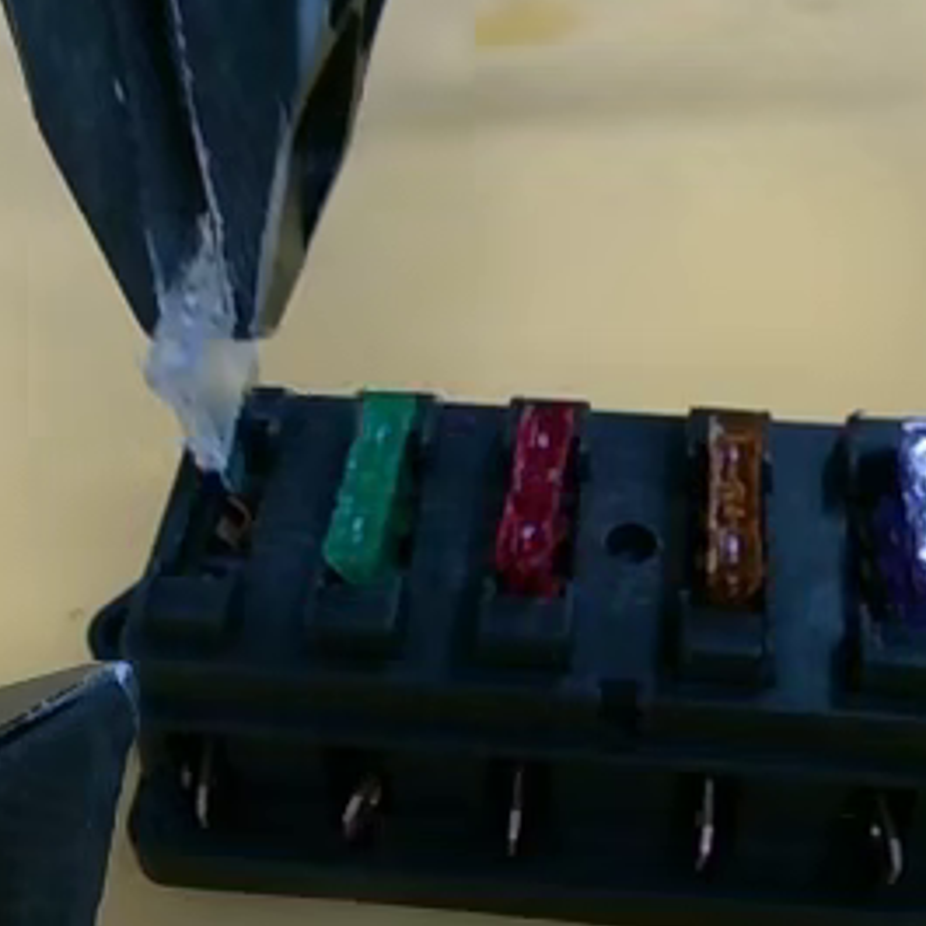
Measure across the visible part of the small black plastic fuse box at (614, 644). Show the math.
Physical size ≈ 5.0 cm
Edges: (592, 919), (633, 418)
Size in pixels = √((633 − 592)² + (919 − 418)²) = 503 px
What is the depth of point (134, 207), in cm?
10.4
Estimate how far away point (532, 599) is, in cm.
12.4
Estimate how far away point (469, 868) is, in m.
0.133
